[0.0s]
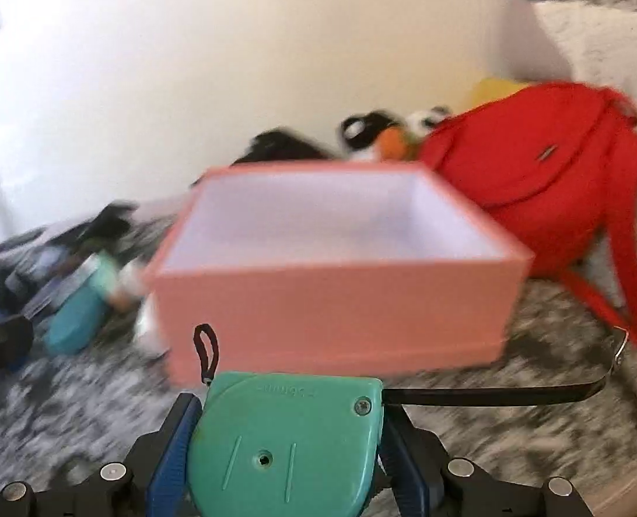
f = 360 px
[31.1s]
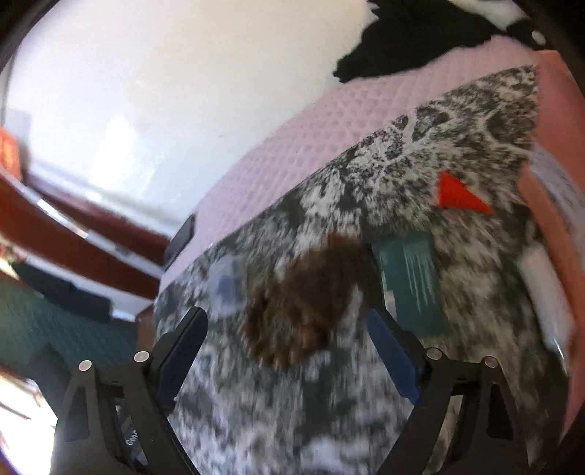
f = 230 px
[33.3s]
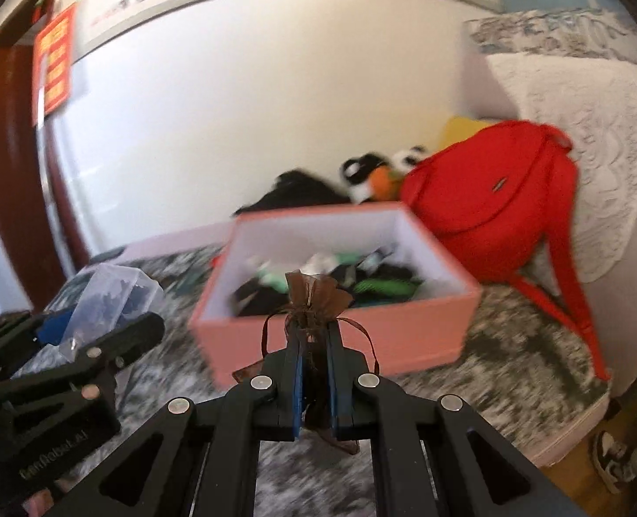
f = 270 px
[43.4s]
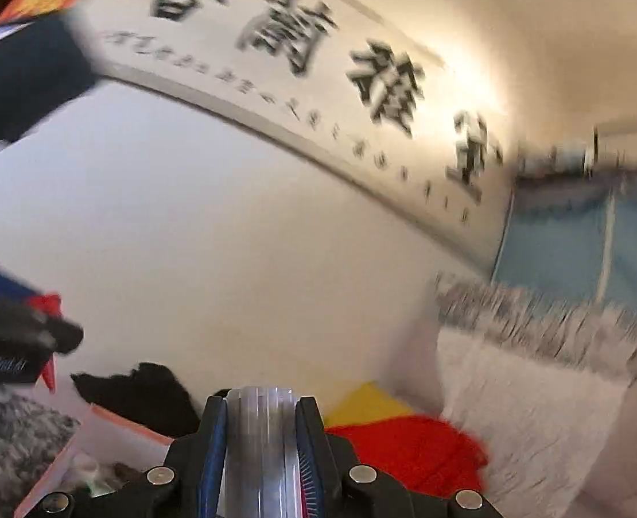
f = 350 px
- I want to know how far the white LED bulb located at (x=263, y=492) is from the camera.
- 8.9 cm
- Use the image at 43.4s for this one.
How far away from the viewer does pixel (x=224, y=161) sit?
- 97.5 cm
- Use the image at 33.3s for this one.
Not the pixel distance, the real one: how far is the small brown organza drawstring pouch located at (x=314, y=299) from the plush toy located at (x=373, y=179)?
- 69.4 cm
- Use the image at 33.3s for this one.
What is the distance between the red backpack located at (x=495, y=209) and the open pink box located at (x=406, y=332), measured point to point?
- 37.3 cm
